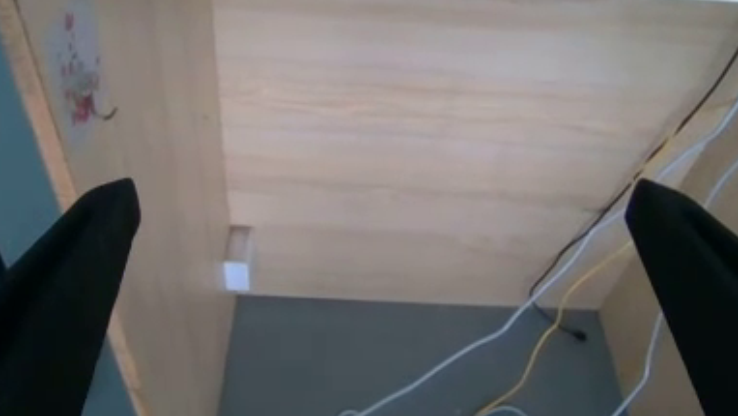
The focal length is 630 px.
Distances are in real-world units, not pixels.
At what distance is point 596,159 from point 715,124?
170 millimetres

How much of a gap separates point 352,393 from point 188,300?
0.495 metres

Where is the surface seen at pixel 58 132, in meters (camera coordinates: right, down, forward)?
(-0.160, -0.039, 0.329)

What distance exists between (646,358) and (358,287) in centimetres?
53.5

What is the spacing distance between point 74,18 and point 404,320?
3.361 ft

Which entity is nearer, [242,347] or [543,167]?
[543,167]

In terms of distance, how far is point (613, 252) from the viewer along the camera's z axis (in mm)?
1208

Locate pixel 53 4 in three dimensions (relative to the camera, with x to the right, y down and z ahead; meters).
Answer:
(-0.154, -0.099, 0.314)

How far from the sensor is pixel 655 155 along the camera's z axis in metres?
1.038

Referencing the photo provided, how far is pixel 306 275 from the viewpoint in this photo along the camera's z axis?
1.244 meters

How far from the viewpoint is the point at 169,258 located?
65.8cm

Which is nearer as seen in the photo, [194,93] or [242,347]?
[194,93]

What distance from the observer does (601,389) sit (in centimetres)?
123.7

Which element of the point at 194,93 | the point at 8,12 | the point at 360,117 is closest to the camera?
the point at 8,12

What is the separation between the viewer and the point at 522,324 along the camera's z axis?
1308mm

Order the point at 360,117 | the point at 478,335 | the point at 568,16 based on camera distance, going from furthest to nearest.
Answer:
the point at 478,335 > the point at 360,117 > the point at 568,16

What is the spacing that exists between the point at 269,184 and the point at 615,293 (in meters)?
0.703

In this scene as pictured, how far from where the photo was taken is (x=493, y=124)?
98.9 cm

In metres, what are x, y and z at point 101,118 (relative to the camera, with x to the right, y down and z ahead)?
(-0.165, -0.055, 0.395)

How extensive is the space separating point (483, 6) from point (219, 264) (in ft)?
1.808

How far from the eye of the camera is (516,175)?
106.7cm

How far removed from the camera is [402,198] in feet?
3.606
